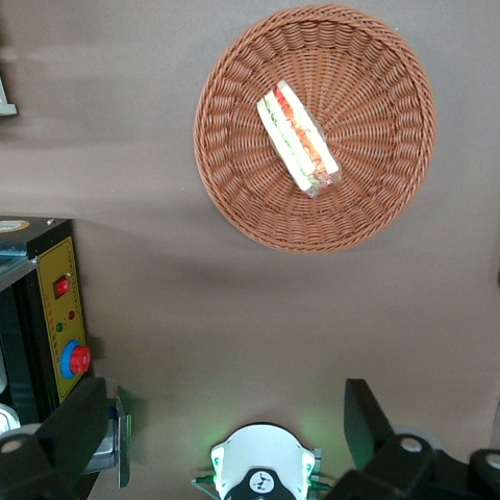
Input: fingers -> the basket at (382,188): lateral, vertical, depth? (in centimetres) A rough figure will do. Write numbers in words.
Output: eighteen centimetres to the right, eight centimetres up, thirty-nine centimetres forward
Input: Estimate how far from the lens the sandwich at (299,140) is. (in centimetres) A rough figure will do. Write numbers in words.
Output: forty-six centimetres
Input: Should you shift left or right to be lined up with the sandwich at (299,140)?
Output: right
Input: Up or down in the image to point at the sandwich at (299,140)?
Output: up
